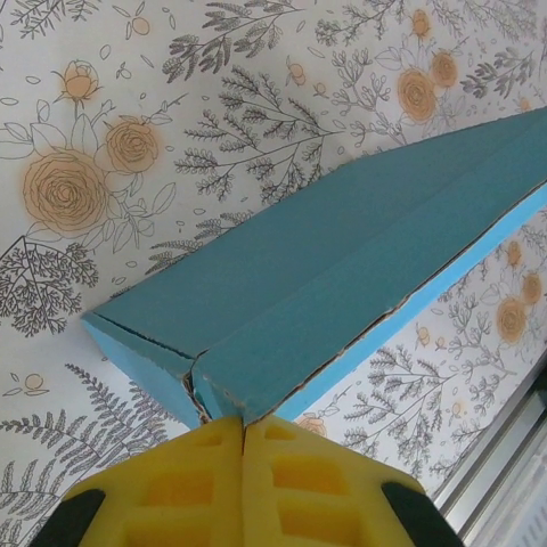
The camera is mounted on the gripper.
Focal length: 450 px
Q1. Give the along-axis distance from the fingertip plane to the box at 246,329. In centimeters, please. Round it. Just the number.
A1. 3

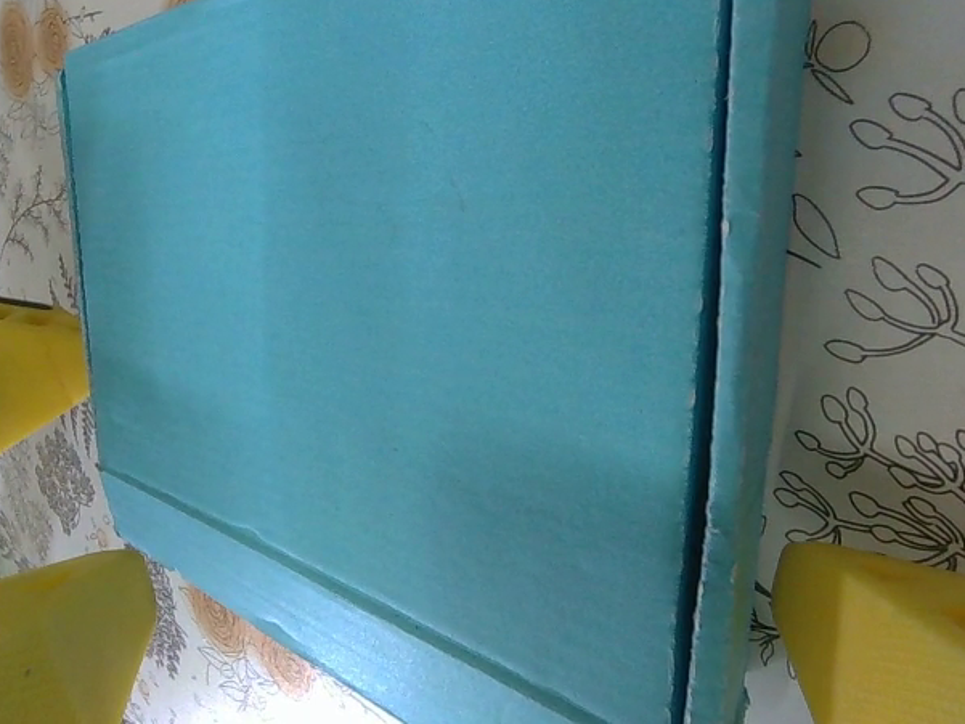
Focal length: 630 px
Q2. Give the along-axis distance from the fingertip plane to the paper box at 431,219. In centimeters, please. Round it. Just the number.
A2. 4

